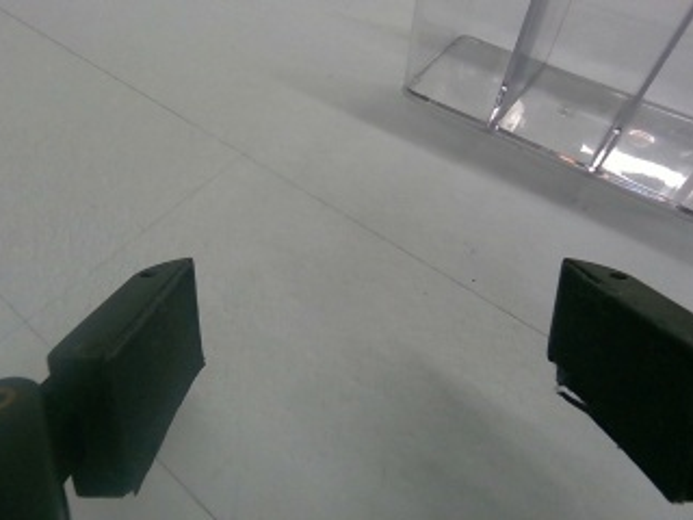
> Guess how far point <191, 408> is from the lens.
Close to 12.8 centimeters.
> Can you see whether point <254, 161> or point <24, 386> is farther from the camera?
Point <254, 161>, I'd say.
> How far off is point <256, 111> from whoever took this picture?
20.3 centimeters or so.
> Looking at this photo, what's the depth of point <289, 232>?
Around 16.6 centimeters.
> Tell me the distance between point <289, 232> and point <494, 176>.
That's roughly 8.4 centimeters.
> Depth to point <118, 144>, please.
That's 18.9 centimeters.
